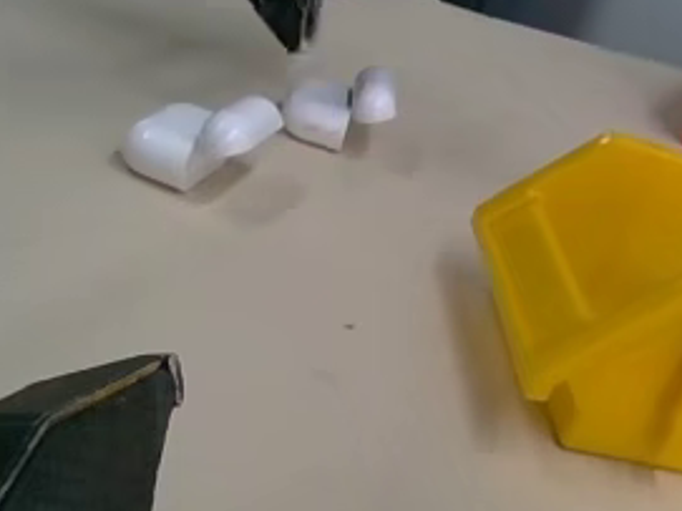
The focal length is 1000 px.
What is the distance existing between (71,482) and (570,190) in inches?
13.68

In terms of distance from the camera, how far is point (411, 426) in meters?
0.33

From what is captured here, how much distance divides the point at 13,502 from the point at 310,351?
0.916 ft

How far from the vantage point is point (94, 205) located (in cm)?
39.0

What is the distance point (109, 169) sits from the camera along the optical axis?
416mm

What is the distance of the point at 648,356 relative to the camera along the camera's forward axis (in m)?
0.31

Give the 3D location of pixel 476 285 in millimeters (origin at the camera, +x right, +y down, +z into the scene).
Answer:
(59, 13, 421)

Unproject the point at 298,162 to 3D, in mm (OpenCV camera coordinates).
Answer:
(-18, -43, 470)

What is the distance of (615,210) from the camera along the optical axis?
0.41 metres

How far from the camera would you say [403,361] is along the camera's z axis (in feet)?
1.18

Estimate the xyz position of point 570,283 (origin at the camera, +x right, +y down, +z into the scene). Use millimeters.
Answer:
(80, 9, 339)

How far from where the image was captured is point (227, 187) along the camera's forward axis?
42.9 cm

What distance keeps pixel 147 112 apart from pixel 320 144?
82mm

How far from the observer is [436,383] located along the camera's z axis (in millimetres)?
351

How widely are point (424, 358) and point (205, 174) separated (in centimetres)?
12.0

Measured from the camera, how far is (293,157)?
1.552ft
